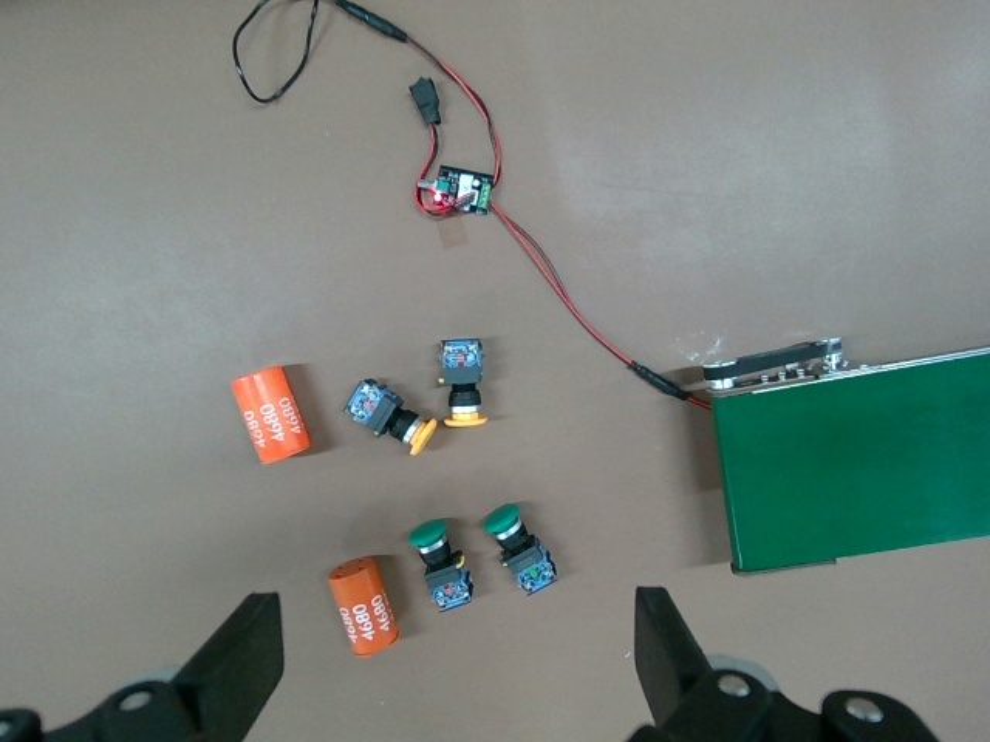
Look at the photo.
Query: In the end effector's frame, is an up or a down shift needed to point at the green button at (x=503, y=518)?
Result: down
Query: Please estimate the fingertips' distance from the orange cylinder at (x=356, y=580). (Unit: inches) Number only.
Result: 16.5
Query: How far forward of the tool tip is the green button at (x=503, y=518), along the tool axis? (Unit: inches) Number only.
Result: 14.7
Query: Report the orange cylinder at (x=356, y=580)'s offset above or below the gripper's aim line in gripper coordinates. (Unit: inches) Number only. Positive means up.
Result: -6.1
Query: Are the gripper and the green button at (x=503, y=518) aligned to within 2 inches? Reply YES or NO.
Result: NO.
